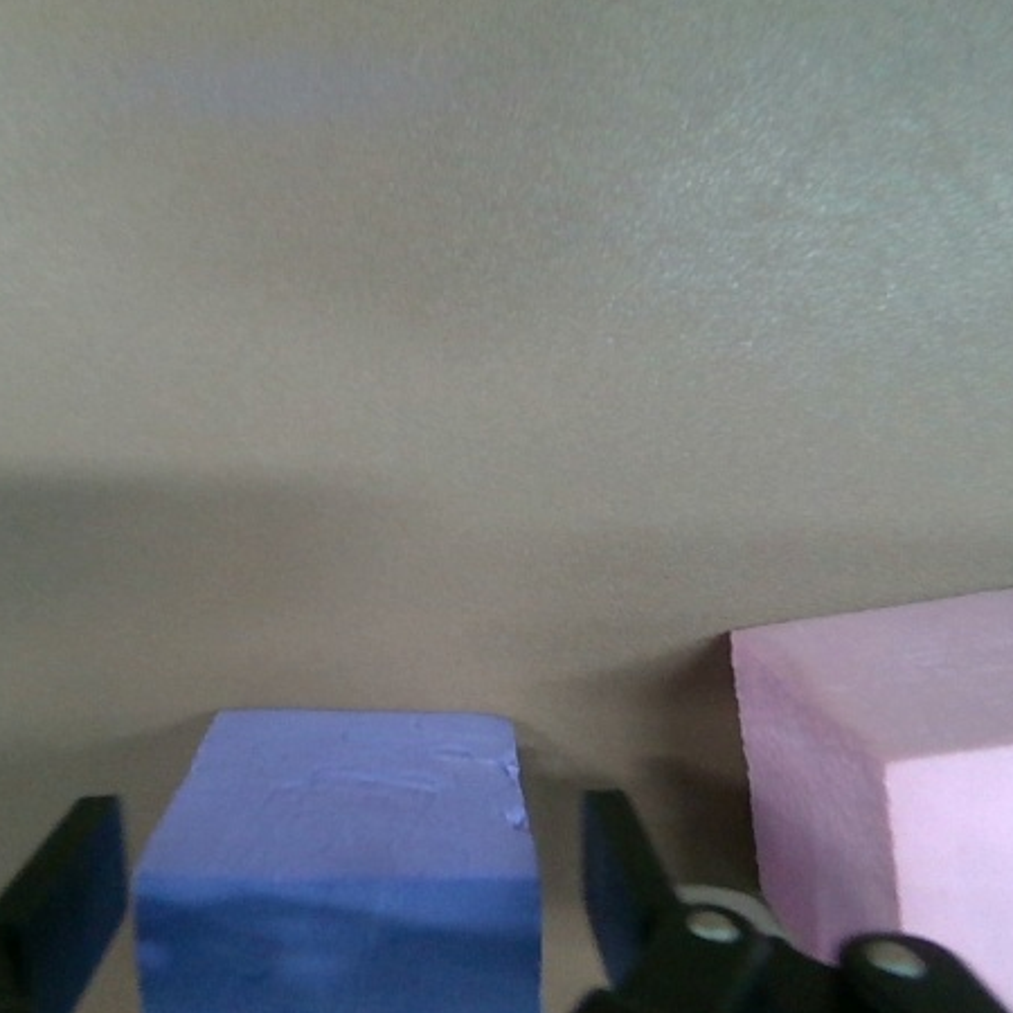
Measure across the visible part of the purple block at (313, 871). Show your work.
Actual size ~ 5.9 cm
Opposite edges: (138, 871), (536, 871)
Size in pixels = 536 - 138 = 398 px
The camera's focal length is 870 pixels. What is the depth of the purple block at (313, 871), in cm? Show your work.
Distance = focal length * actual size / size in pixels = 870 * 5.9 / 398 = 12.9 cm
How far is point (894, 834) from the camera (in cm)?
11.8
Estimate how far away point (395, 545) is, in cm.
17.6
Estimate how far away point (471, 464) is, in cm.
17.4
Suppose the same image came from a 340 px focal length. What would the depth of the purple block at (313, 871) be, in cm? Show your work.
Distance = focal length * actual size / size in pixels = 340 * 5.9 / 398 = 5.0 cm
